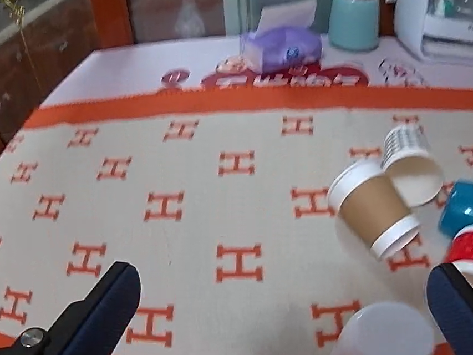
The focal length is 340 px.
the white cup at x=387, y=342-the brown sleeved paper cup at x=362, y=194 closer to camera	the white cup
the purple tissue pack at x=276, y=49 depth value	607 millimetres
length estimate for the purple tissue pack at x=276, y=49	159 millimetres
